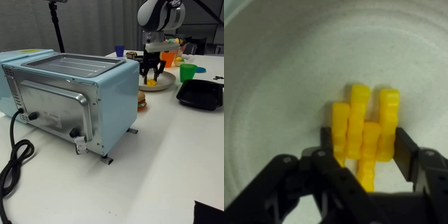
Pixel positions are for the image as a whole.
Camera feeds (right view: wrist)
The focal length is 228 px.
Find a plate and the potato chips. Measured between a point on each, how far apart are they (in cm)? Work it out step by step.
Plate: at (292, 72), depth ≈ 16.0 cm
Potato chips: at (357, 124), depth ≈ 16.1 cm
Difference across the image ≈ 5.9 cm
Depth difference = 16.1 - 16.0 = 0.1 cm
Distance = √(difference across the image² + depth difference²) = √(5.9² + 0.1²) = 5.9 cm
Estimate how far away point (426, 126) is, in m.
0.169
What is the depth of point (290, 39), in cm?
15.0
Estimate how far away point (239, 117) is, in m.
0.167
